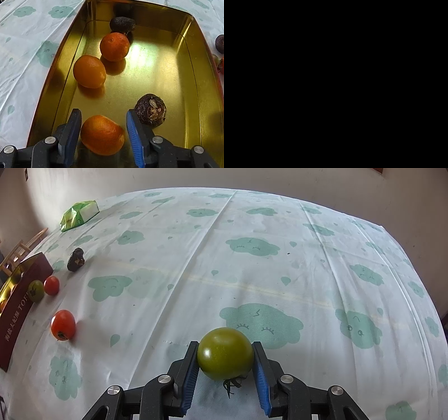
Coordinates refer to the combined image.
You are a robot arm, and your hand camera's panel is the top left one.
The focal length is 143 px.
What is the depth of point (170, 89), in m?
0.17
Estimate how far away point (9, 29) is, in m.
0.24
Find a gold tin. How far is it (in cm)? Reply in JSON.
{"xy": [211, 81], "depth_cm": 13.2}
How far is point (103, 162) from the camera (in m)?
0.13
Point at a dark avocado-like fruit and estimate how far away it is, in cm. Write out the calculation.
Position in the image: (123, 24)
Edges: (109, 22), (134, 28)
Apparent size = sqrt((134 - 109)^2 + (28 - 22)^2) = 26 px
True size ≈ 3.8 cm
Depth = focal length * true size / apparent size = 143 * 3.8 / 26 = 20.9 cm
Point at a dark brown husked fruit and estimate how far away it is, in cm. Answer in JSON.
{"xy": [150, 110], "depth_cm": 13.4}
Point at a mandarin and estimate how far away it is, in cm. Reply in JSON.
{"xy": [102, 134], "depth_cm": 9.8}
